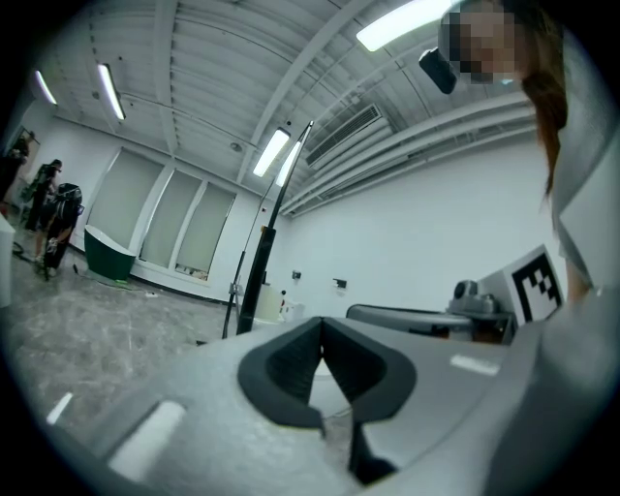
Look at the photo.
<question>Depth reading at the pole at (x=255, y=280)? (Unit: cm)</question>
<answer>37</answer>
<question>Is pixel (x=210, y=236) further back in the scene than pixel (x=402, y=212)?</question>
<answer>yep</answer>
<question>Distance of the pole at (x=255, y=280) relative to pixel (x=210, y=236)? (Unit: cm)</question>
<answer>315</answer>
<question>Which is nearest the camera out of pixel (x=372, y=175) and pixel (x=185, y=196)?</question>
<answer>pixel (x=372, y=175)</answer>
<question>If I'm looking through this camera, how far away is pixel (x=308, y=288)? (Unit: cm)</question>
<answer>228</answer>
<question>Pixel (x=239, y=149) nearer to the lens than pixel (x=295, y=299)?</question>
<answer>yep</answer>
